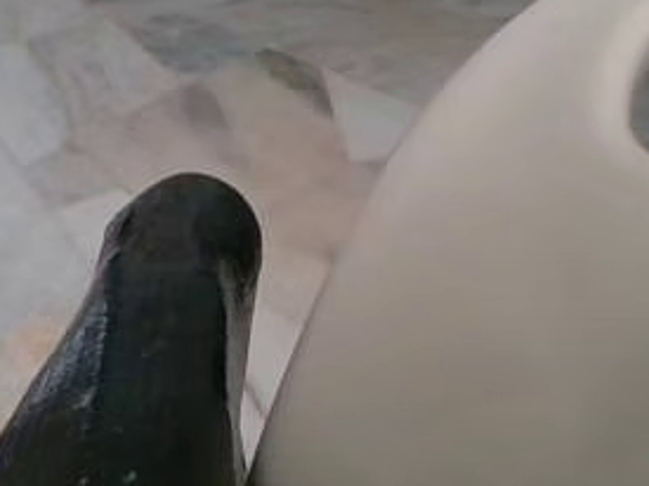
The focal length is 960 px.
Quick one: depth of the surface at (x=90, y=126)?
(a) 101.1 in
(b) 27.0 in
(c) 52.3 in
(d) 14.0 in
c
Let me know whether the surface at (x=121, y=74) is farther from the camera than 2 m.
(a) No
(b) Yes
a
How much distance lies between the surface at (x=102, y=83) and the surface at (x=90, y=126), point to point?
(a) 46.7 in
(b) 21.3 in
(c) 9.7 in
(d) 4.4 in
d
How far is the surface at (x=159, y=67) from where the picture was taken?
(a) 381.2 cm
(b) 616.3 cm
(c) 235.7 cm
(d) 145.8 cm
d
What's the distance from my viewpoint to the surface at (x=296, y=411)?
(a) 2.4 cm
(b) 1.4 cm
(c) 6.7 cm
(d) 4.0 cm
c
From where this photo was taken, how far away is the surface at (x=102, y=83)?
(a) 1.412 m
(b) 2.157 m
a
